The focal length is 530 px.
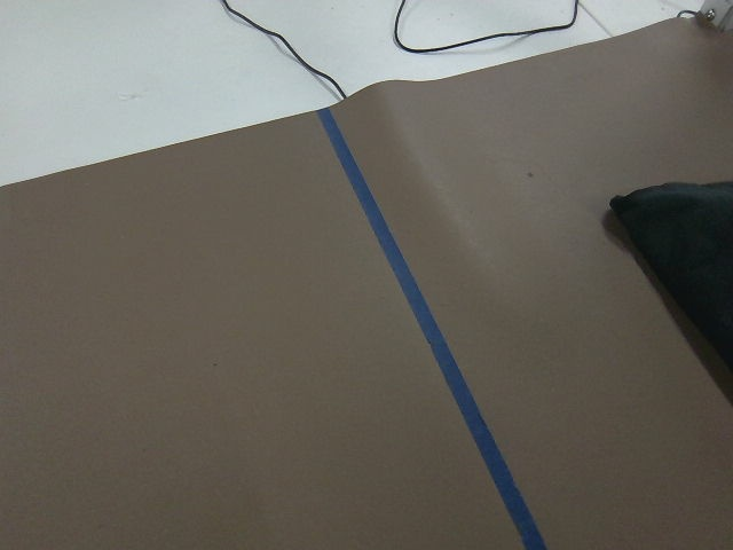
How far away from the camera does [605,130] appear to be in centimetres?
41.3

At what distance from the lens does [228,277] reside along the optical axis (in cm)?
33.9

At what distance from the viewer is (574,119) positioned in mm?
419

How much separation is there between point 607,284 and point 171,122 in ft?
1.47

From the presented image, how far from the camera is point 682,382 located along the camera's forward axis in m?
0.31

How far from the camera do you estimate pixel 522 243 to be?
357 millimetres

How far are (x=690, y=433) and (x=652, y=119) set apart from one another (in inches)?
9.88

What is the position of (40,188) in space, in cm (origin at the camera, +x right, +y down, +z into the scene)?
(-22.9, -6.3, 37.2)

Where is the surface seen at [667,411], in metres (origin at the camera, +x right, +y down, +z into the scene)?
(0.168, 0.075, 0.298)

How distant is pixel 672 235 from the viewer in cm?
34.9

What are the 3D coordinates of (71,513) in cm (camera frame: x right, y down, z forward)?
(-14.9, 11.9, 26.7)

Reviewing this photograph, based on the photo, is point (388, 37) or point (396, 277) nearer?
point (396, 277)

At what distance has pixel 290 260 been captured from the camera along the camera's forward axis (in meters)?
0.35

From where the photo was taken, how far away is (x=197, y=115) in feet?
1.84

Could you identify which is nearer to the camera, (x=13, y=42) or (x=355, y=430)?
(x=355, y=430)

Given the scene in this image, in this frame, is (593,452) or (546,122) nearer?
(593,452)

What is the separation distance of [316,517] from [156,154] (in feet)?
0.91

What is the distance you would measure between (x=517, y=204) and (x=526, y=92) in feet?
0.39

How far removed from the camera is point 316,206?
0.37 m

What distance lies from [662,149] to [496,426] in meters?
0.26

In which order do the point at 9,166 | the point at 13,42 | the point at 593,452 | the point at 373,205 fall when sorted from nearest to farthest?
the point at 593,452 < the point at 373,205 < the point at 9,166 < the point at 13,42

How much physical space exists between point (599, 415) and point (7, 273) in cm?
36.9

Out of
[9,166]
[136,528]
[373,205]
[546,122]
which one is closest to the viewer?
[136,528]
